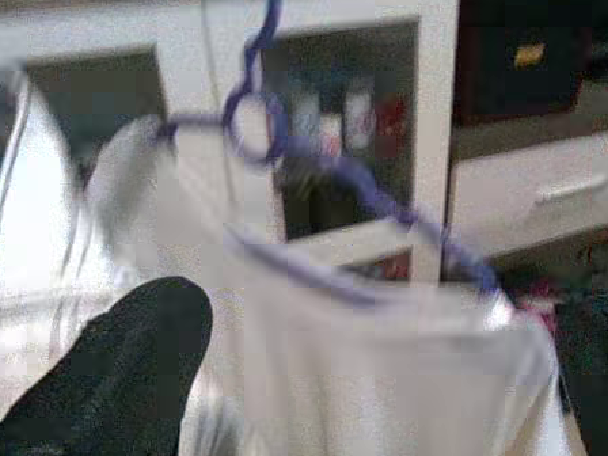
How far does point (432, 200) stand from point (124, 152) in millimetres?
662

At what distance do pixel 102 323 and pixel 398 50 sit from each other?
2.754 feet

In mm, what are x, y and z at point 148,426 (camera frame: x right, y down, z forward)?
(-21, 27, 76)

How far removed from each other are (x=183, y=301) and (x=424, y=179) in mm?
840

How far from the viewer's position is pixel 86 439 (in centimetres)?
6.2

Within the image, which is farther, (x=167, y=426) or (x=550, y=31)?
(x=550, y=31)

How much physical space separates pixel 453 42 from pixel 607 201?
50.8cm

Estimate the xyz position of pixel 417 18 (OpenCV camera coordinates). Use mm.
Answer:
(164, -300, 805)

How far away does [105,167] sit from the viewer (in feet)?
1.135

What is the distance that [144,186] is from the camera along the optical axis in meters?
0.339

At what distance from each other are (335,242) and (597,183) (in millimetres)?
544

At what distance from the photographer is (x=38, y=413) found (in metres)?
0.064

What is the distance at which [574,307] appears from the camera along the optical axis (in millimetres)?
91

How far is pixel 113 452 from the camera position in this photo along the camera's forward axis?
0.066 metres

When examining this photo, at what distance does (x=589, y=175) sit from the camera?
1.031 m

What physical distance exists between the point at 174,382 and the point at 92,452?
0.077ft

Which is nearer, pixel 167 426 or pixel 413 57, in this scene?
pixel 167 426

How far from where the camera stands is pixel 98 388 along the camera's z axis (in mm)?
66

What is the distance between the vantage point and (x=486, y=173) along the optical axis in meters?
0.944

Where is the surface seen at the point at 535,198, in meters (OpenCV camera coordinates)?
(0.429, -0.054, 1.005)

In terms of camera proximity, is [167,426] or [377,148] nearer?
[167,426]
